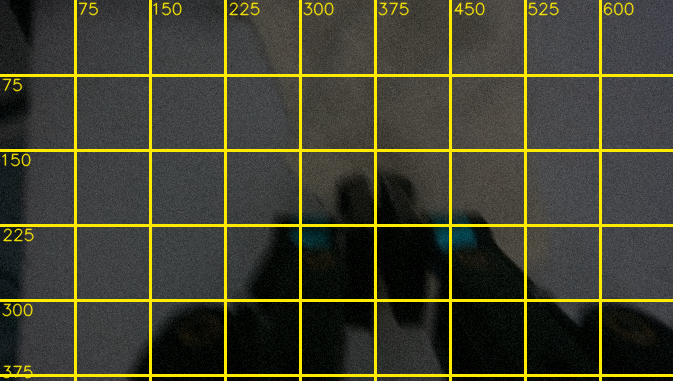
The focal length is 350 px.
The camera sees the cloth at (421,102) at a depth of 15 centimetres.
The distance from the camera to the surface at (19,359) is 13 centimetres.
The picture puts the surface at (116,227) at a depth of 16 centimetres.
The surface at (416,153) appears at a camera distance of 14 centimetres.
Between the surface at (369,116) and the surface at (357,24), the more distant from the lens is the surface at (357,24).
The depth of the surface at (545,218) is 13 centimetres.
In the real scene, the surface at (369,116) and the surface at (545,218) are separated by 8 centimetres, point to point.
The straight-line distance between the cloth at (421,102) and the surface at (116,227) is 15 centimetres.
